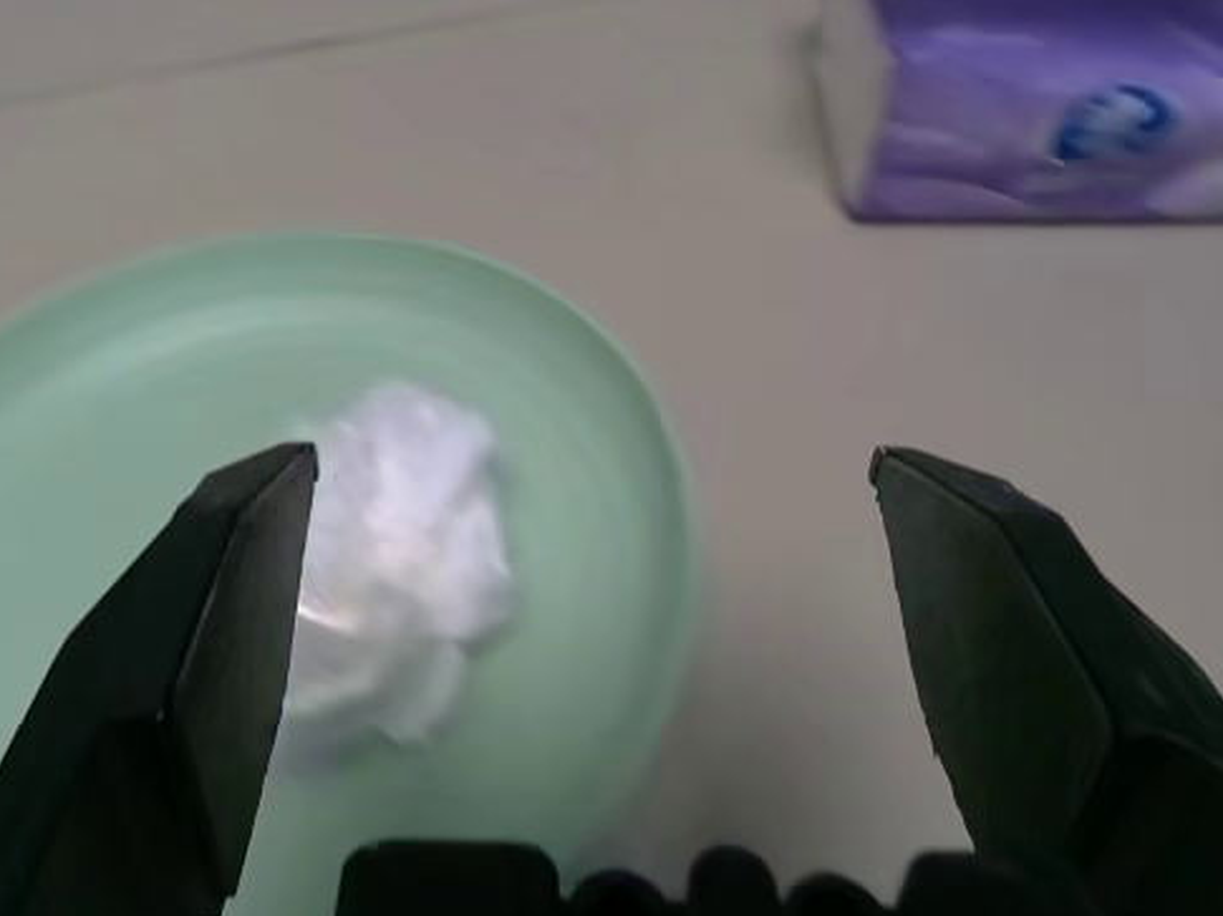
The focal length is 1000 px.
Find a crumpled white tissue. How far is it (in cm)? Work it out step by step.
Location: (412, 551)
Edges: (386, 737), (432, 392)
Size in the image = √((432 − 386)² + (737 − 392)²) = 348 px
Actual size ≈ 6.6 cm
Depth = focal length × actual size / size in the image = 1000 × 6.6 / 348 = 19.0 cm
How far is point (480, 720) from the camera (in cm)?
18.5
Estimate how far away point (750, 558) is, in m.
0.222
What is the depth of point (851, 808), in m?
0.185
